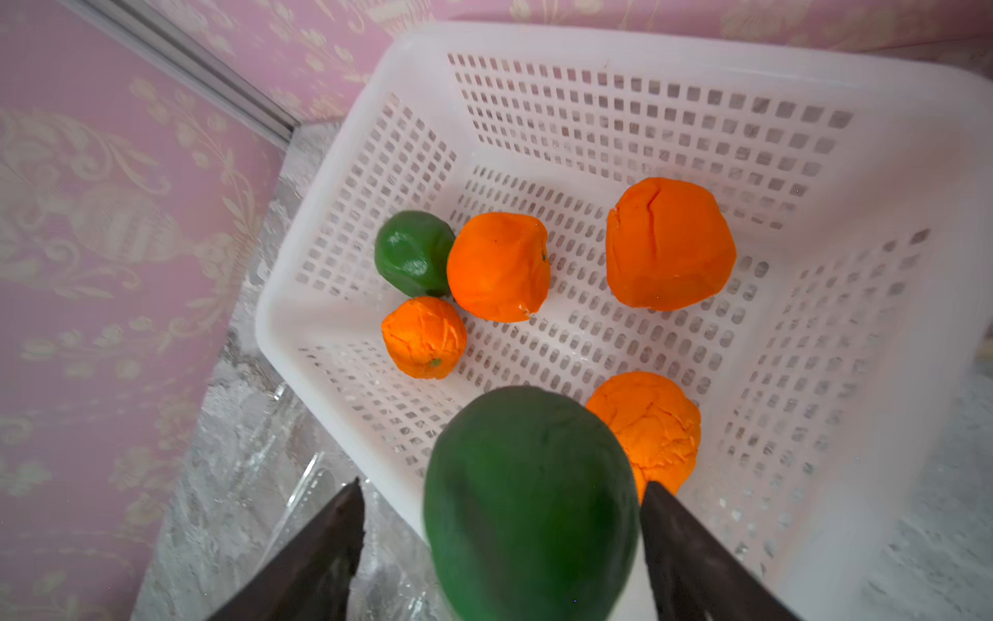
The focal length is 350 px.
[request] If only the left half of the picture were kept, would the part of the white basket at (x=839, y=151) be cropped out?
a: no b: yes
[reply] b: yes
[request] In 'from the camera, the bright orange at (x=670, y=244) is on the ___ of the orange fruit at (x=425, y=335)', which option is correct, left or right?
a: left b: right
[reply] b: right
